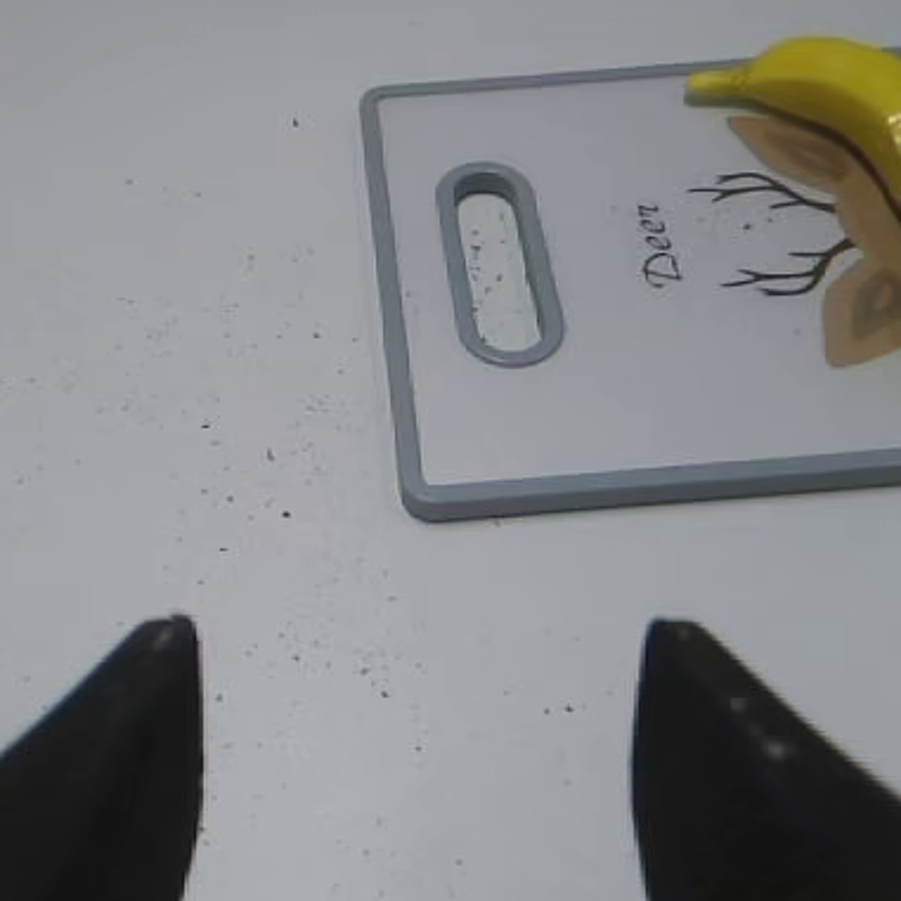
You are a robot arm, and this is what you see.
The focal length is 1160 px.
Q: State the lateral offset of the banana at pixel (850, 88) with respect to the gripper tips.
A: right by 0.18 m
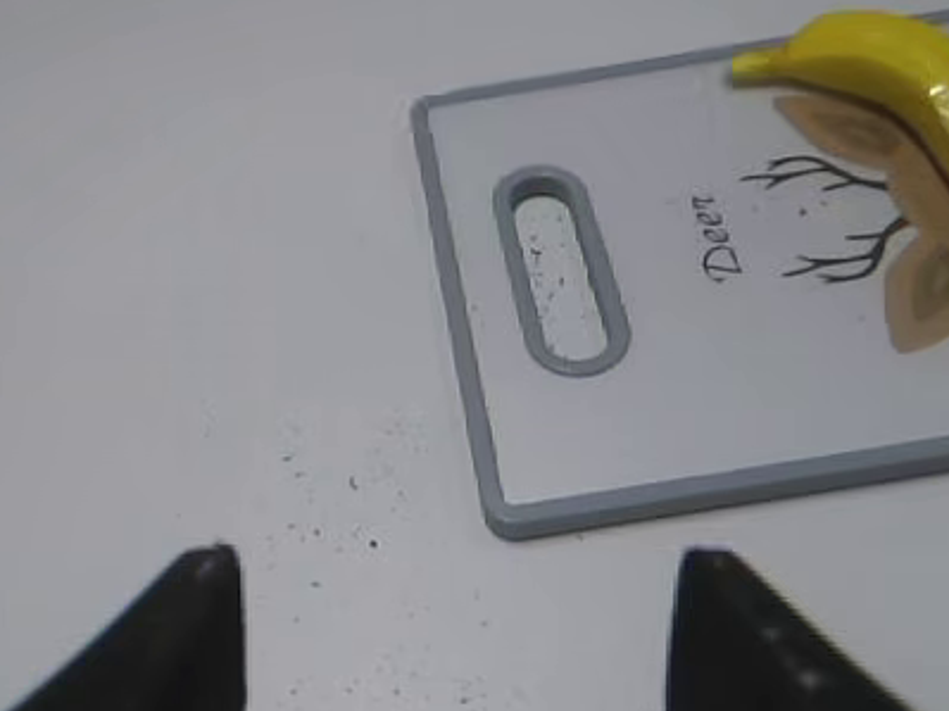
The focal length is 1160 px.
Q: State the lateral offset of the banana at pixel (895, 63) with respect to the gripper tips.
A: right by 0.18 m
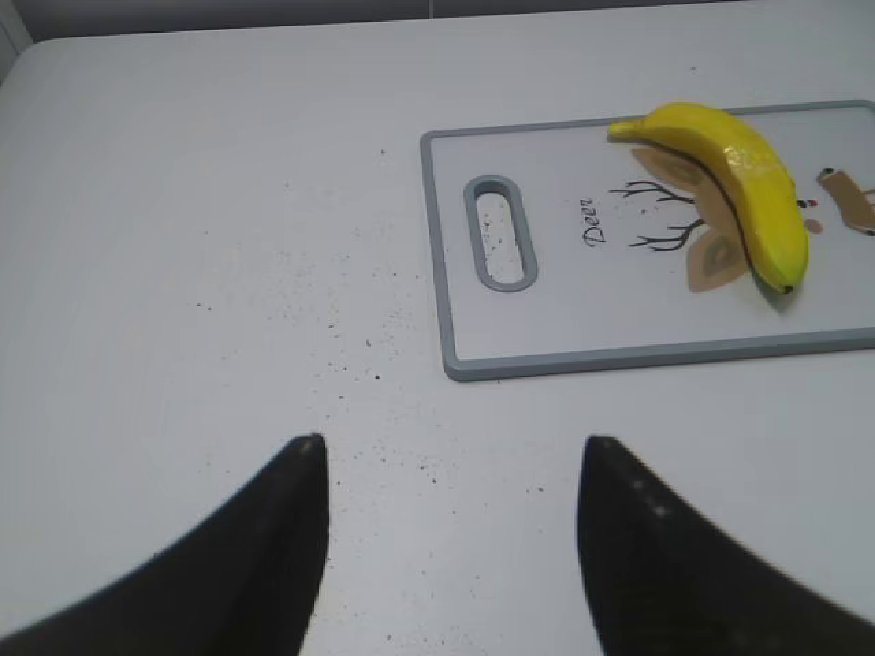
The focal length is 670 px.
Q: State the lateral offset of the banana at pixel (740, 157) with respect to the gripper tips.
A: right by 0.19 m
